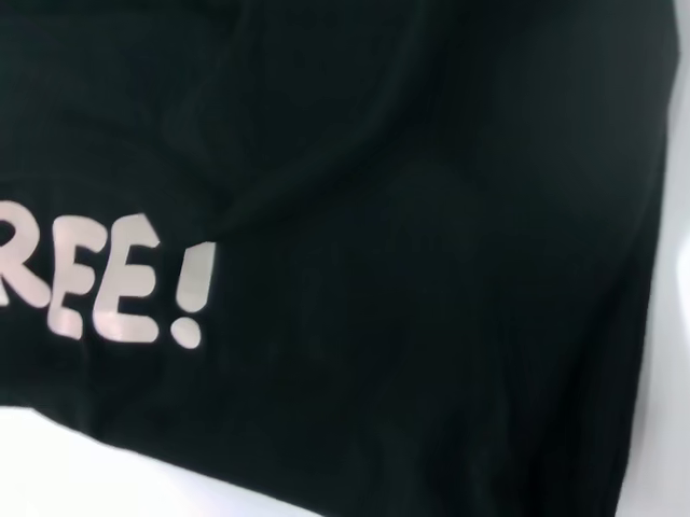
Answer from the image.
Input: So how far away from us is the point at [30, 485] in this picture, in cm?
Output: The camera is 32.8 cm from the point at [30, 485].
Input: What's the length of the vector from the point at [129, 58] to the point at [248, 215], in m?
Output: About 0.095 m.
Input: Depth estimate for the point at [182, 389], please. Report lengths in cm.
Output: 28.4 cm.
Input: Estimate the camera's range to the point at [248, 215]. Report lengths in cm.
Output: It's roughly 27.5 cm from the lens.
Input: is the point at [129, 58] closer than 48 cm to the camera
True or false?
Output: True.
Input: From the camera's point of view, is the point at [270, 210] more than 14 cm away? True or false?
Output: True.
